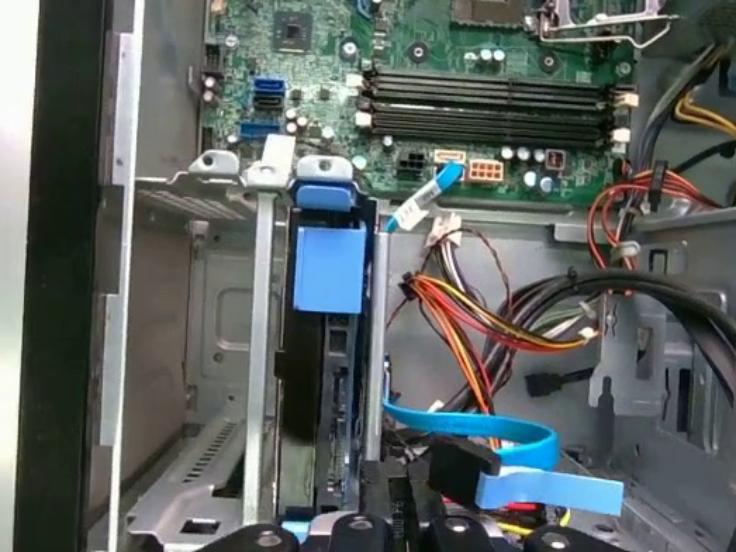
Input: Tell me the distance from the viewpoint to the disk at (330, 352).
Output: 183 millimeters
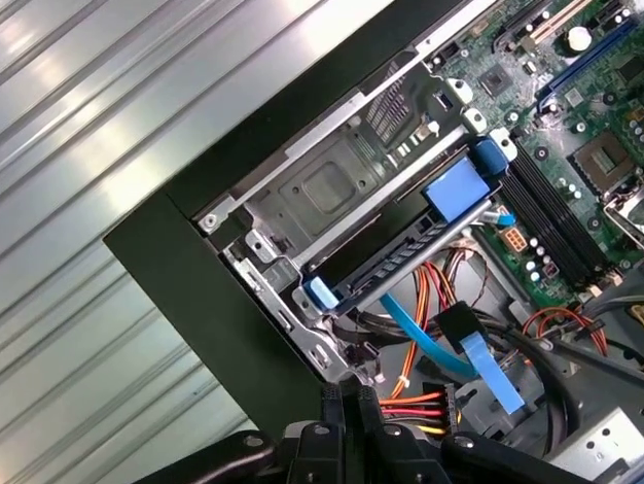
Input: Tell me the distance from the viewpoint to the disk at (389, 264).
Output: 210 millimeters
